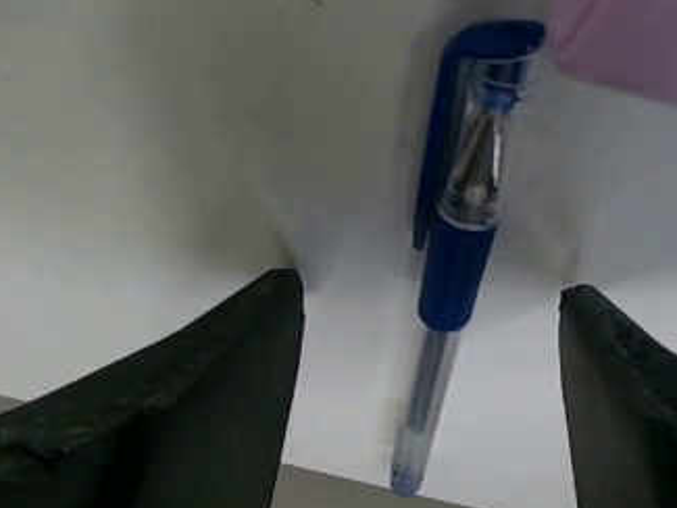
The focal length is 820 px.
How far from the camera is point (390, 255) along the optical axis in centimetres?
14.8

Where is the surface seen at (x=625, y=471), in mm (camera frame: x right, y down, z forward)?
(31, 23, 85)

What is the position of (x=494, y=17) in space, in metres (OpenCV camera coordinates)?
(0.021, -0.031, 0.105)

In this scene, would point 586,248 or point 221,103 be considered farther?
point 586,248

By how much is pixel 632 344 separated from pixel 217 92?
0.07 m

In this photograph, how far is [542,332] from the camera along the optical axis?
6.51 inches

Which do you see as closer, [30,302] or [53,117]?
[53,117]

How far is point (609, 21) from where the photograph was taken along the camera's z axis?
0.283 ft

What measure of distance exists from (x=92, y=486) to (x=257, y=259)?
0.08 metres

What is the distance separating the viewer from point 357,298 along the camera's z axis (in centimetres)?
16.0

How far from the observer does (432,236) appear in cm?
13.5

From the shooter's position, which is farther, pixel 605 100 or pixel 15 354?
pixel 15 354

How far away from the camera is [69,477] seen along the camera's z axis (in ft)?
0.22

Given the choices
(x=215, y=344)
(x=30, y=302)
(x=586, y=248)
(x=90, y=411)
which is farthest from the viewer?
(x=30, y=302)

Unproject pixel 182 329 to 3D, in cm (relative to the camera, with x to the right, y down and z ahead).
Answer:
(-2.1, 1.0, 11.8)

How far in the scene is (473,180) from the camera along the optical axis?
0.396 feet

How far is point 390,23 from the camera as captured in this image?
10.8 centimetres

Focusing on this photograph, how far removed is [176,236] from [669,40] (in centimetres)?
9.2

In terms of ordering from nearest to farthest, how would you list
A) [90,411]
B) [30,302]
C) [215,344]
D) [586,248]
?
[90,411] → [215,344] → [586,248] → [30,302]

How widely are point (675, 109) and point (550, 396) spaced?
0.298 feet

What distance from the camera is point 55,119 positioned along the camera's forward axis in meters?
0.13

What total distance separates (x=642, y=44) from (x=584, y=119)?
3.1 cm
